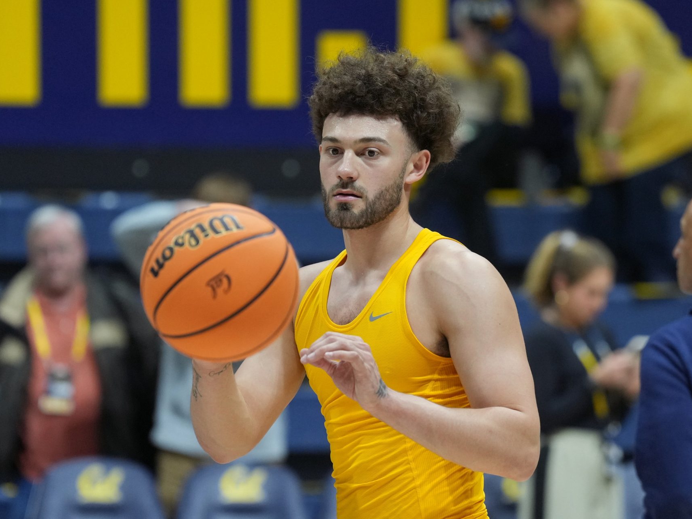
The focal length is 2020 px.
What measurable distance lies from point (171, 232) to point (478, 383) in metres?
0.87

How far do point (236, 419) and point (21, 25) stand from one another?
9449mm

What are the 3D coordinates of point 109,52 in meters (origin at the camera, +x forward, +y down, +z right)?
(14.47, -1.49, -1.70)

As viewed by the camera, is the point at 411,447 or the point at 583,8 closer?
the point at 411,447

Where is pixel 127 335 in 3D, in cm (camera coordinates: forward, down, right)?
(1074, 41, -116)

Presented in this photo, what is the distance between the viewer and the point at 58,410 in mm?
10353

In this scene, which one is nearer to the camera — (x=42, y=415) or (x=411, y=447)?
(x=411, y=447)

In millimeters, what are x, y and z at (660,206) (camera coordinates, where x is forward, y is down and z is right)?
(12799, -336, 1993)

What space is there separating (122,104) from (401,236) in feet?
30.7

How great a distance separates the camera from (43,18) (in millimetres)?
14342

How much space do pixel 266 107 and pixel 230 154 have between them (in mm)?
467

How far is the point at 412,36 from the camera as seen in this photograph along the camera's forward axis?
14.8 m

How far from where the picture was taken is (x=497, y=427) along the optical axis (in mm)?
4709

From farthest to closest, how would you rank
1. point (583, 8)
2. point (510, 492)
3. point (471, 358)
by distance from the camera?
point (583, 8) → point (510, 492) → point (471, 358)

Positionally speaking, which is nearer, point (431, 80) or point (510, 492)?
point (431, 80)

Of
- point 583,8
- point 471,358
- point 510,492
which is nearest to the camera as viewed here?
point 471,358

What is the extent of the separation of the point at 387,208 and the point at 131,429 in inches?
218

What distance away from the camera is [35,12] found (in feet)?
46.9

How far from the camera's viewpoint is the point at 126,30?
47.5 feet

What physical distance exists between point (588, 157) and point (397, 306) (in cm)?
821

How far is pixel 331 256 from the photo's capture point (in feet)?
46.2

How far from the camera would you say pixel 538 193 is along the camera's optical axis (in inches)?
600

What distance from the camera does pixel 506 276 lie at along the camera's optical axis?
14537 millimetres
